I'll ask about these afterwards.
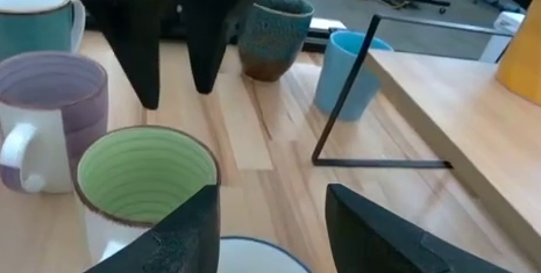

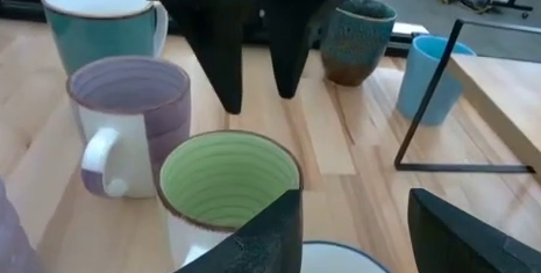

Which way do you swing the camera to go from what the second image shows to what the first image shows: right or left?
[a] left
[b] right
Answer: b
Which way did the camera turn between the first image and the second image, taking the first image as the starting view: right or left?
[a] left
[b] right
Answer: a
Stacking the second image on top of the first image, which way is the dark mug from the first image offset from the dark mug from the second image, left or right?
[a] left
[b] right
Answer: a
